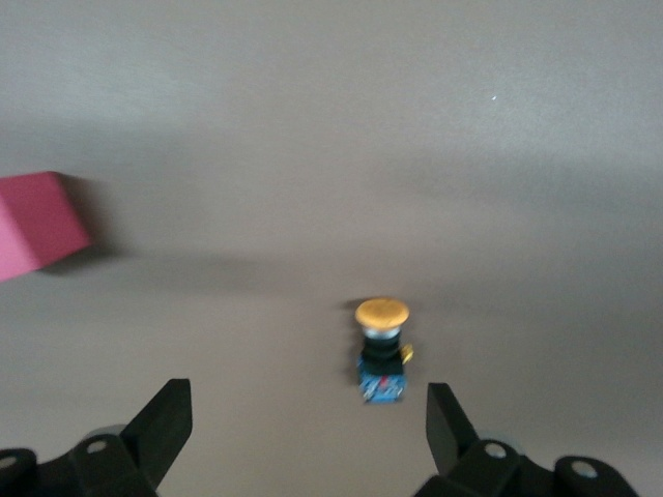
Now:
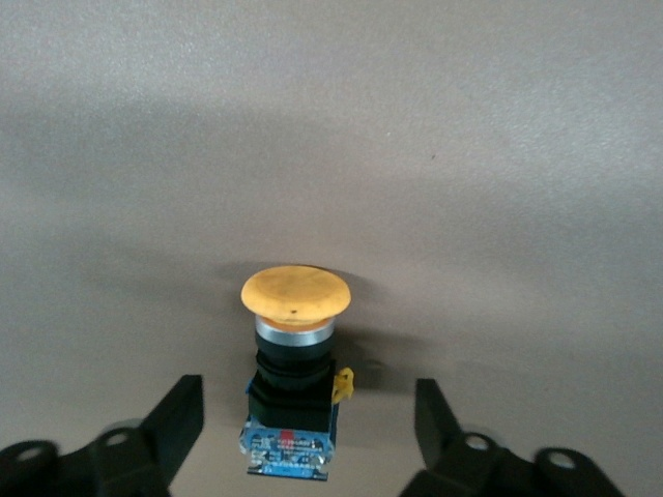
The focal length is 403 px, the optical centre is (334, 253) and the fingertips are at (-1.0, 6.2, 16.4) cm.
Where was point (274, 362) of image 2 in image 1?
[373, 346]
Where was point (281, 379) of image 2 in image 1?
[377, 353]
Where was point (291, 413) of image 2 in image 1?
[384, 369]
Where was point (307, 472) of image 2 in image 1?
[392, 399]
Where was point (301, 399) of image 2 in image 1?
[388, 362]
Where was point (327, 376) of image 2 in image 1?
[398, 350]
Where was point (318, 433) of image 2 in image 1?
[399, 376]
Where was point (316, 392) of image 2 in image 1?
[395, 358]
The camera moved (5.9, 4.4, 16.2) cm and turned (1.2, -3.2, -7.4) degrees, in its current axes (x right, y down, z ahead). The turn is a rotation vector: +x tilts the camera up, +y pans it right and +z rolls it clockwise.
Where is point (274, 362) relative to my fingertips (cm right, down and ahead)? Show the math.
Match in image 1: (373, 346)
Lens distortion: small
With the camera's turn undone = (373, 346) rotated by (-1.2, 3.2, 7.4) degrees = (383, 361)
Disparity in x = 383 - 274 = 109 px
Pixels from centre = 383 - 334 = 49 px
Depth = (focal length * move right - pixels from centre * move ahead) / disparity = (403 * 5.9 - 49 * 16.2) / 109 = (2377.7 - 793.8) / 109 = 1583.9 / 109 = 14.5 cm
Right of the camera = (x - centre x) * depth / focal length = (274 - 334) * 14.5 / 403 = -2.2 cm
Down from the camera = (y - centre y) * depth / focal length = (362 - 253) * 14.5 / 403 = 3.9 cm
Offset = (right, down, depth) - fingertips = (-2.2, 3.9, 14.5) - (-1.0, 6.2, 16.4) = (-1.2, -2.3, -1.9) cm
Between the fingers? no
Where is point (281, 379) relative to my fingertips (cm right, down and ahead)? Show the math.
Match in image 1: (377, 353)
Lens distortion: small
With the camera's turn undone = (377, 353) rotated by (-1.2, 3.2, 7.4) degrees = (386, 369)
Disparity in x = 386 - 281 = 105 px
Pixels from centre = 386 - 334 = 52 px
Depth = (focal length * move right - pixels from centre * move ahead) / disparity = (403 * 5.9 - 52 * 16.2) / 105 = (2377.7 - 842.4) / 105 = 1535.3 / 105 = 14.6 cm
Right of the camera = (x - centre x) * depth / focal length = (281 - 334) * 14.6 / 403 = -1.9 cm
Down from the camera = (y - centre y) * depth / focal length = (379 - 253) * 14.6 / 403 = 4.6 cm
Offset = (right, down, depth) - fingertips = (-1.9, 4.6, 14.6) - (-1.0, 6.2, 16.4) = (-0.9, -1.6, -1.8) cm
Between the fingers? maybe
